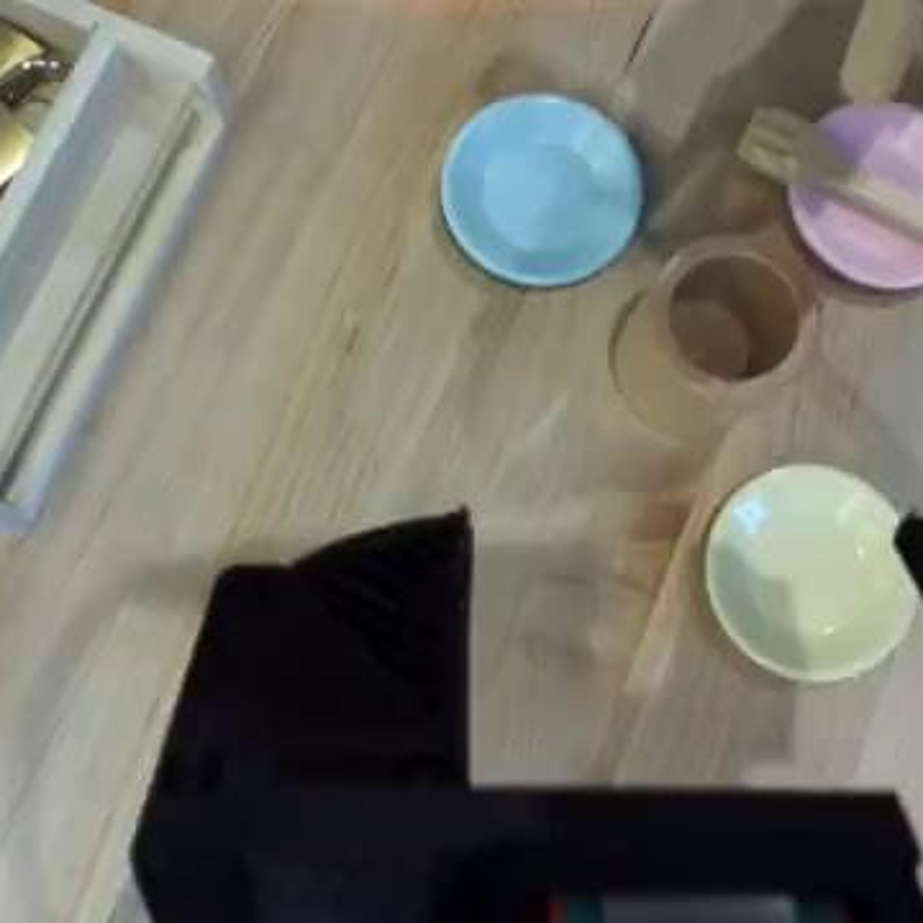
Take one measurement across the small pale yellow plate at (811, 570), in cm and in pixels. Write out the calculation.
True size ≈ 8.0 cm
Edge pixels: (779, 466), (834, 680)
Size in pixels = sqrt((834 - 779)^2 + (680 - 466)^2) = 221 px
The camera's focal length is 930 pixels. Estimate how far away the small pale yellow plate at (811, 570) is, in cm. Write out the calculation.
Depth = focal length * true size / size in pixels = 930 * 8.0 / 221 = 33.7 cm
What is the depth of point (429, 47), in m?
0.38
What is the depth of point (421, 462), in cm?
35.5
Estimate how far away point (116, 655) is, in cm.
33.7
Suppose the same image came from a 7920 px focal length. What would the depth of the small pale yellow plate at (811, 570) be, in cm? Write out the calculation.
Depth = focal length * true size / size in pixels = 7920 * 8.0 / 221 = 286.7 cm
